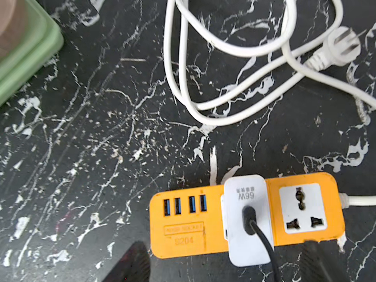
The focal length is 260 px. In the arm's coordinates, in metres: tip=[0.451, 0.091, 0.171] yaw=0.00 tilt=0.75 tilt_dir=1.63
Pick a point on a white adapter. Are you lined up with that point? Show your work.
White adapter: at (245, 193)
Going straight down, the gripper lands at: (234, 227)
Offset right in the image ≈ 0.007 m
Offset up in the image ≈ 0.020 m
Image right, in the arm's axes = (cos(yaw), sin(yaw)) = (cos(0.00), sin(0.00)) = (1.000, 0.000)
Image up, in the arm's axes = (-sin(yaw), cos(yaw)) = (0.000, 1.000)
Move = offset right × image right + offset up × image up = 0.007 × (1.000, 0.000) + 0.020 × (0.000, 1.000) = (0.007, 0.020) m
Goal = tip + move = (0.451, 0.091) + (0.007, 0.020) = (0.458, 0.111) m
Distance to move = √(0.007² + 0.020²) = 0.021 m
Lined up (within 0.02 m)? 0.021 ≥ 0.02, so no
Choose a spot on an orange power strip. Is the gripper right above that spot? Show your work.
Orange power strip: at (187, 240)
Going straight down, the gripper lands at: (234, 227)
Offset right in the image ≈ -0.041 m
Offset up in the image ≈ -0.016 m
Image right, in the arm's axes = (cos(yaw), sin(yaw)) = (cos(0.00), sin(0.00)) = (1.000, 0.000)
Image up, in the arm's axes = (-sin(yaw), cos(yaw)) = (0.000, 1.000)
Move = offset right × image right + offset up × image up = -0.041 × (1.000, 0.000) + (-0.016) × (0.000, 1.000) = (-0.041, -0.016) m
Goal = tip + move = (0.451, 0.091) + (-0.041, -0.016) = (0.410, 0.075) m
Distance to move = √((-0.041)² + (-0.016)²) = 0.044 m
Lined up (within 0.02 m)? 0.044 ≥ 0.02, so no
